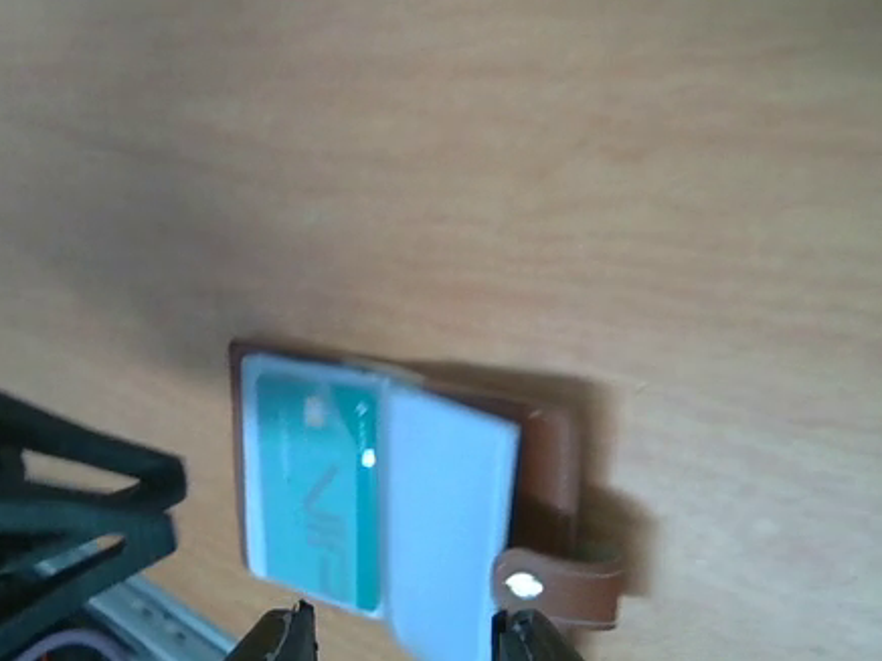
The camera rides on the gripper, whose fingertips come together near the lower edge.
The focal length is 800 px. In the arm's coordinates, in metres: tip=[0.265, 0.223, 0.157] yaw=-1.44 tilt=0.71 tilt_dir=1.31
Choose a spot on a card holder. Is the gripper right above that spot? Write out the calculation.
Card holder: pixel (541, 575)
Where the gripper would land: (752, 411)
Gap right in the image: about -0.046 m
Gap up in the image: about -0.049 m
Image right, in the arm's axes = (cos(yaw), sin(yaw)) = (cos(-1.44), sin(-1.44)) = (0.130, -0.991)
Image up, in the arm's axes = (-sin(yaw), cos(yaw)) = (0.991, 0.130)
Move = gap right * image right + gap up * image up = -0.046 * (0.130, -0.991) + (-0.049) * (0.991, 0.130) = (-0.055, 0.039) m
Goal = tip + move = (0.265, 0.223) + (-0.055, 0.039) = (0.210, 0.262) m
Length of the move = sqrt((-0.055)^2 + 0.039^2) = 0.067 m
Lined up (within 0.02 m)? 0.067 >= 0.02, so no
